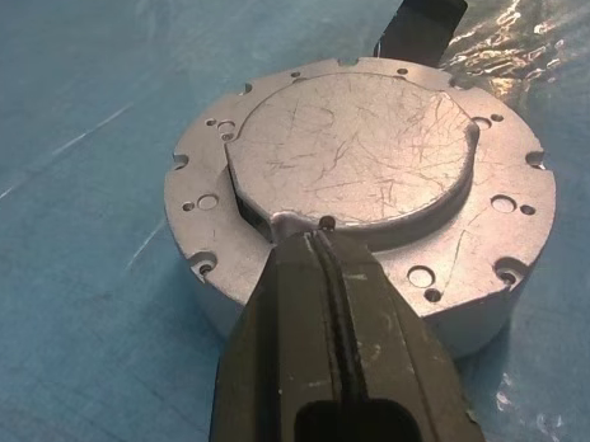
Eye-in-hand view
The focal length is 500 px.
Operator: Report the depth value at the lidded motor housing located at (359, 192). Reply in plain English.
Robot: The z-distance from the camera to the lidded motor housing located at (359, 192) is 11.9 centimetres.
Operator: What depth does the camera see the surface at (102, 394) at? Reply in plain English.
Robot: The surface at (102, 394) is at a depth of 13.9 centimetres.
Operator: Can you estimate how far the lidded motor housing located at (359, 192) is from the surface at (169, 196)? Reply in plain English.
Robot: The segment joining the surface at (169, 196) and the lidded motor housing located at (359, 192) has a length of 5.0 centimetres.
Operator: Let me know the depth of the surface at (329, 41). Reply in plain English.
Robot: The camera sees the surface at (329, 41) at a depth of 28.6 centimetres.
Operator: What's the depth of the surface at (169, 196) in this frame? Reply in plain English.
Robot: From where the picture was taken, the surface at (169, 196) is about 13.3 centimetres away.
